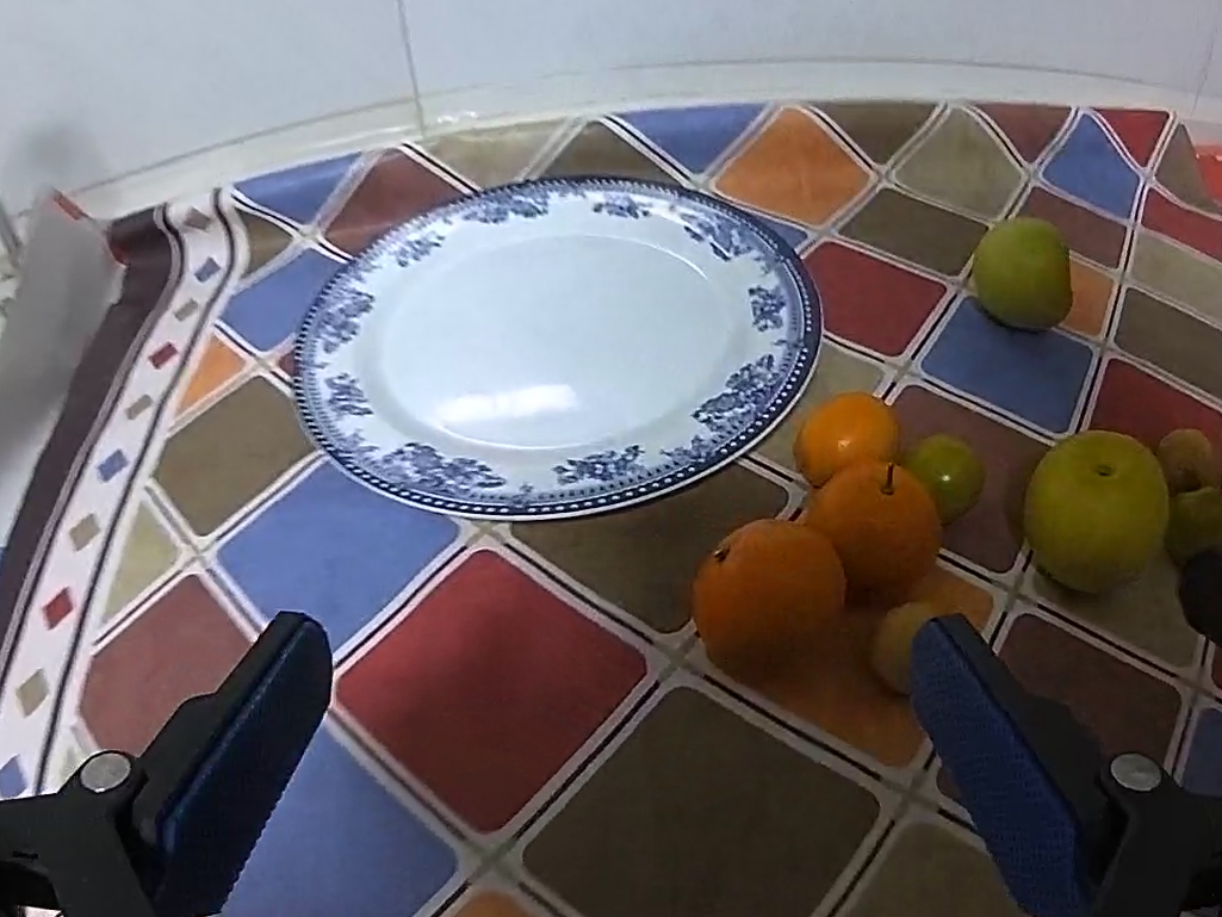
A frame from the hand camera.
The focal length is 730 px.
<question>If a scanner bar swept this photo starting at its right side, which would it pass over later, the apple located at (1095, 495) or the large orange located at (770, 592)?</question>
<answer>the large orange</answer>
<question>Approaching the apple to sweep it apart from the large orange located at (770, 592): come at it from the right or left, in camera terms?</question>
<answer>left</answer>
